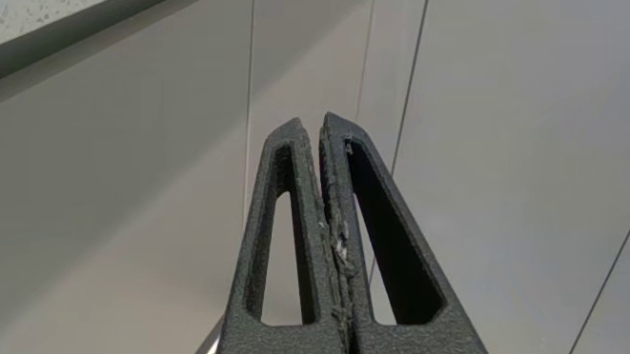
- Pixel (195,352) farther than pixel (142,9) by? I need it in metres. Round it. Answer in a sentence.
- I'd say 0.20 meters.
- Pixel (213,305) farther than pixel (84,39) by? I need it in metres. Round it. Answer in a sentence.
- I'd say 0.25 meters.
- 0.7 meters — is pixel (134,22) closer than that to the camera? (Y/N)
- Y
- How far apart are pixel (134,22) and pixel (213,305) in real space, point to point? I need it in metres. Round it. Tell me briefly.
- Best guess: 0.30 meters.
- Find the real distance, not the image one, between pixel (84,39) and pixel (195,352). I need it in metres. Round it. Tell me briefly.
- Around 0.34 meters, point to point.
